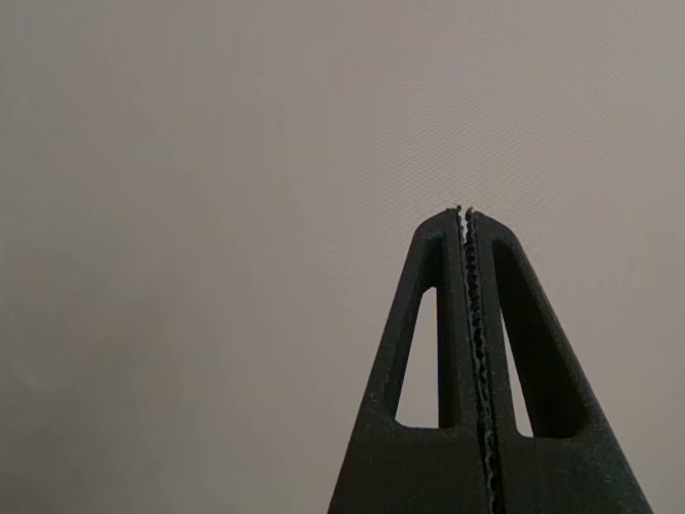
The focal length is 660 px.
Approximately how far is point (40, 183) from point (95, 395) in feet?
0.719

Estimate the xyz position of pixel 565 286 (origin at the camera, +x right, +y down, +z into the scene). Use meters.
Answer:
(0.141, 0.019, 0.405)

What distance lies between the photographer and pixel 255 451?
0.595 metres

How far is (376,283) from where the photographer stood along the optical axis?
0.429 m

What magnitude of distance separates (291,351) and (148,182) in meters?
0.165

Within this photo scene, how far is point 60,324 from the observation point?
19.59 inches

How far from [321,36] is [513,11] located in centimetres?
9.1

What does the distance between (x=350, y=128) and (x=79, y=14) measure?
0.142m

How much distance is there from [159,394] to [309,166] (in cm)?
27.0

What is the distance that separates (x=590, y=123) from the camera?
0.328 m

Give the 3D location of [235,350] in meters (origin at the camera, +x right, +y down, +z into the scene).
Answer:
(-0.078, 0.070, 0.495)

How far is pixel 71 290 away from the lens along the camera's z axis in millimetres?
470

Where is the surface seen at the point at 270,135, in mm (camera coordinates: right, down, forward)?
(-38, -66, 364)

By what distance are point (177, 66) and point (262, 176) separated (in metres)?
0.075

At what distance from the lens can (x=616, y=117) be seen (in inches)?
12.72

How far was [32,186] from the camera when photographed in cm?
40.9

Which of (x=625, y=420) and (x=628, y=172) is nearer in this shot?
(x=628, y=172)

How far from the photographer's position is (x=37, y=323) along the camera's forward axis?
0.501 meters

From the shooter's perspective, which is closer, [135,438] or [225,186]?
[225,186]

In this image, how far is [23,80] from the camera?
0.359 metres
